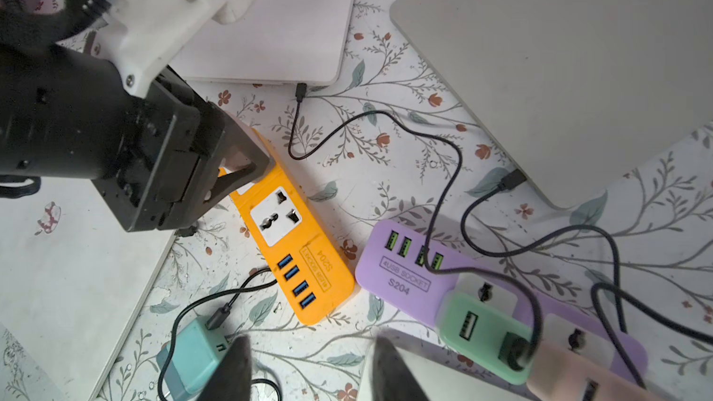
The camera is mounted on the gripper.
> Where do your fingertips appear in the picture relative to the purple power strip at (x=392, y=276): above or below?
below
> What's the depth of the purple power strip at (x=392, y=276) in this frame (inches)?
roughly 8.5 in
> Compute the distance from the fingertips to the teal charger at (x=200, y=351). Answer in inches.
roughly 7.4 in
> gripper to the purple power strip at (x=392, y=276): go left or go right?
right
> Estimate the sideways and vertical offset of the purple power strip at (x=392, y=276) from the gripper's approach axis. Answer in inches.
2.1 in to the right, 2.5 in down
